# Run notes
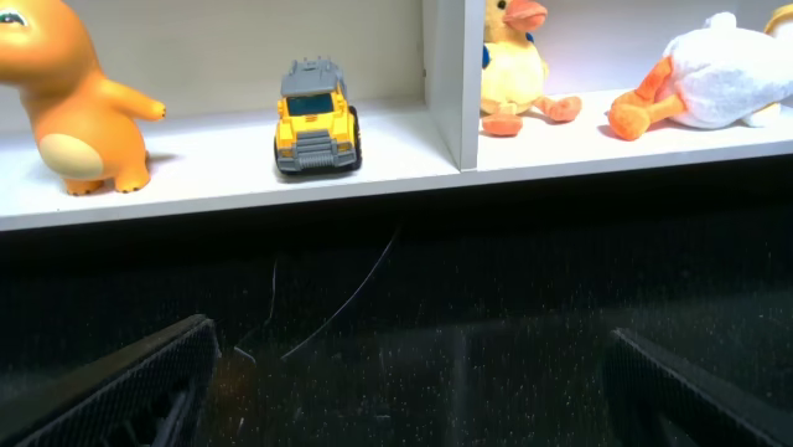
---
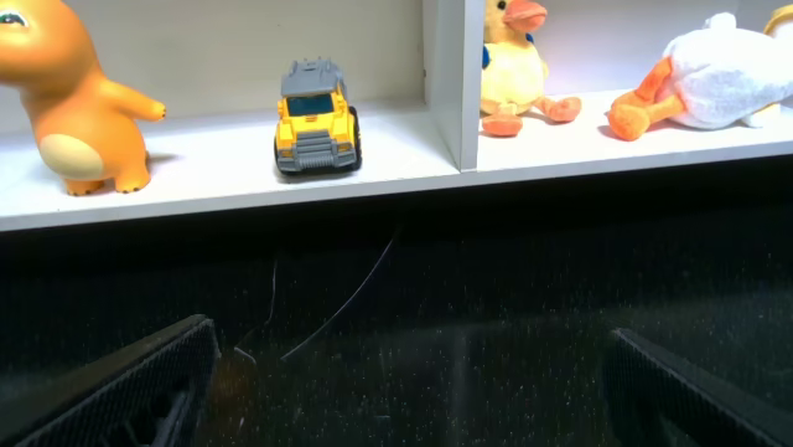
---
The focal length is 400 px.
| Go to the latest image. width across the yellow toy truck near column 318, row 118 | 5.6 cm |
